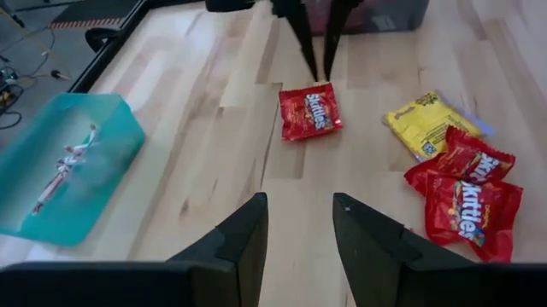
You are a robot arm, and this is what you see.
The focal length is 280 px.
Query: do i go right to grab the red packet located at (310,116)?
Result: Yes.
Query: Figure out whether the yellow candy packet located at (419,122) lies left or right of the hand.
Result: right
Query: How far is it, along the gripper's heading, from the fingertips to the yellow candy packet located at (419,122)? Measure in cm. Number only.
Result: 19
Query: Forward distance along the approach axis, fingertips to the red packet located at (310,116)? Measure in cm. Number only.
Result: 23
